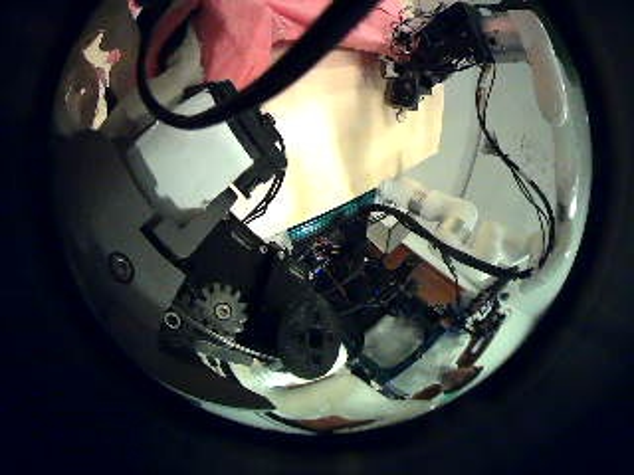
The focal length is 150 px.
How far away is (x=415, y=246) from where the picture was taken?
1.240 m

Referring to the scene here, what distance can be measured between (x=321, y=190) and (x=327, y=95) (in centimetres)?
19.2

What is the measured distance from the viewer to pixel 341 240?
572 millimetres

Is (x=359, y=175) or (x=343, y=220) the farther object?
(x=343, y=220)

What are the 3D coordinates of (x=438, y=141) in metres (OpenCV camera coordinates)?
(0.556, -0.088, 0.577)

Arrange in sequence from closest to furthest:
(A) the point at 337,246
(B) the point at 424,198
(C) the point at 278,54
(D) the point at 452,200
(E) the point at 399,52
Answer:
1. (C) the point at 278,54
2. (E) the point at 399,52
3. (D) the point at 452,200
4. (B) the point at 424,198
5. (A) the point at 337,246

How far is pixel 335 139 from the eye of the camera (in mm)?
294

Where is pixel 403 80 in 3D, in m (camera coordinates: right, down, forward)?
(0.177, -0.169, 0.266)

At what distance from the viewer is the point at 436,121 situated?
51.2 cm

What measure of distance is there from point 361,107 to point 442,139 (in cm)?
100.9

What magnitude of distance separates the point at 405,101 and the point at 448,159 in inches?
39.20

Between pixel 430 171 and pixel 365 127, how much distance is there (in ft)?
3.596

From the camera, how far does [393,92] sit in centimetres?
30.1

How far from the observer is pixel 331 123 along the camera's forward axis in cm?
27.8

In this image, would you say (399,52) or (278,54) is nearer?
(278,54)

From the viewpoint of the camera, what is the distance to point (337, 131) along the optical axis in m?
0.290

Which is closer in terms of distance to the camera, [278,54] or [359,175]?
[278,54]

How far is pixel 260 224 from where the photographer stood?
0.269 m

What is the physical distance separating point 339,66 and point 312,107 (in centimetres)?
9.7

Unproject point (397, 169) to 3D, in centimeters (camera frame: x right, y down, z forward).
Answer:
(24.8, 2.8, 44.4)

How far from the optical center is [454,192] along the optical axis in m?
0.894

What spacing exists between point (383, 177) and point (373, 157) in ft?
0.299

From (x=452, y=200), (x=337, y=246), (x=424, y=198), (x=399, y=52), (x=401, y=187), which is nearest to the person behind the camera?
(x=399, y=52)
